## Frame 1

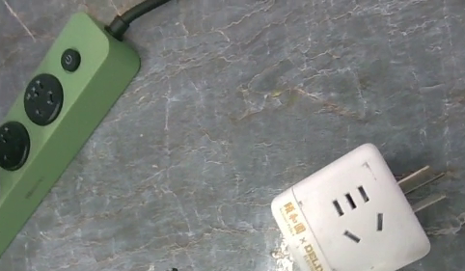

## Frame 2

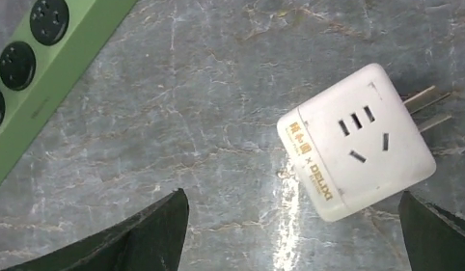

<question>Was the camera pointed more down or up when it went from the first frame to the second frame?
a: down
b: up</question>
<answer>a</answer>
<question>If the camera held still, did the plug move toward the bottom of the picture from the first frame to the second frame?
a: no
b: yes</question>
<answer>a</answer>
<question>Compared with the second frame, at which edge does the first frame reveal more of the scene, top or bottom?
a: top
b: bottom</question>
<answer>a</answer>
